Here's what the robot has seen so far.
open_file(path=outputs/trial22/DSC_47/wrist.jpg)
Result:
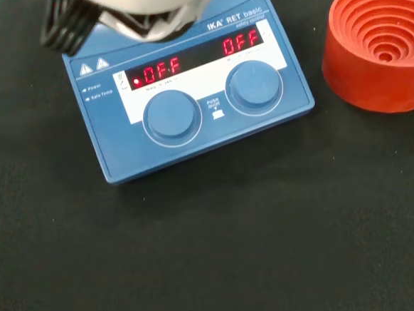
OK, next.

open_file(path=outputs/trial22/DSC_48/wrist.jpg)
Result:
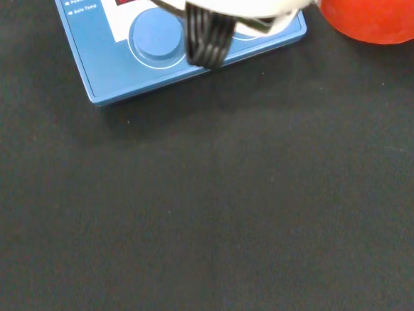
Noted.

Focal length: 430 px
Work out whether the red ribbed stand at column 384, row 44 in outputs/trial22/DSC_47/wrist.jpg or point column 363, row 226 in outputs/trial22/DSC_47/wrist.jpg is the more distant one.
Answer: The red ribbed stand at column 384, row 44 in outputs/trial22/DSC_47/wrist.jpg
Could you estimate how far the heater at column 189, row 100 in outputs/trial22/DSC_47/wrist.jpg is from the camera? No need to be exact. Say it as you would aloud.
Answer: Thirty-one centimetres
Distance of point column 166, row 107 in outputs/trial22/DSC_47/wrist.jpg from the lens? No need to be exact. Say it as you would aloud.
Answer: Thirty-one centimetres
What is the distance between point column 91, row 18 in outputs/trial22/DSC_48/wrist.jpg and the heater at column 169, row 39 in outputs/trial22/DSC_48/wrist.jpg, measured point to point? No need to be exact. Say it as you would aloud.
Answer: Six centimetres
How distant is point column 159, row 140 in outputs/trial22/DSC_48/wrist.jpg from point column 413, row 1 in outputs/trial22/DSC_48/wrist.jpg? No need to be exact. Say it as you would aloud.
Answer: Twenty centimetres
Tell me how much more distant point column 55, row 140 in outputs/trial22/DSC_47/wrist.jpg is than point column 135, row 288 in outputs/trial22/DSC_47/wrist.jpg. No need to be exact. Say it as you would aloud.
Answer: Six centimetres
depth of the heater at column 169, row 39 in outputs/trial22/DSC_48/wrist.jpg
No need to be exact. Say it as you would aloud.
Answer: Twenty-nine centimetres
